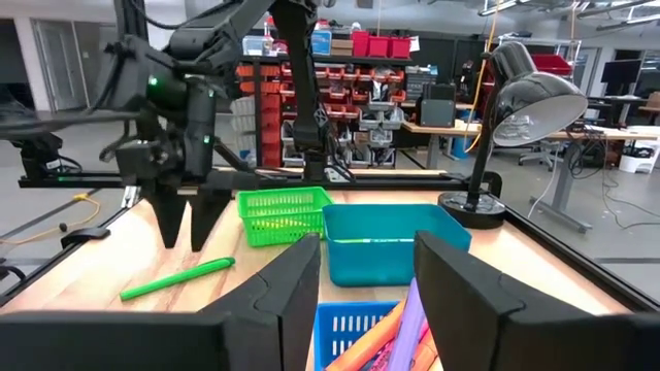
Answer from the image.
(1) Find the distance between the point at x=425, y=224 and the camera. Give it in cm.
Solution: 51.4 centimetres
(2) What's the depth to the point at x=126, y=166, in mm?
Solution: 390 millimetres
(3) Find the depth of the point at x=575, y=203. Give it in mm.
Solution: 3002 millimetres
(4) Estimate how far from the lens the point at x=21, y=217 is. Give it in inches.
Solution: 89.5 inches
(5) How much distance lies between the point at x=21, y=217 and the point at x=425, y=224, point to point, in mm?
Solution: 2873 millimetres
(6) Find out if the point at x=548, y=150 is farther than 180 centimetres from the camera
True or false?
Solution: true
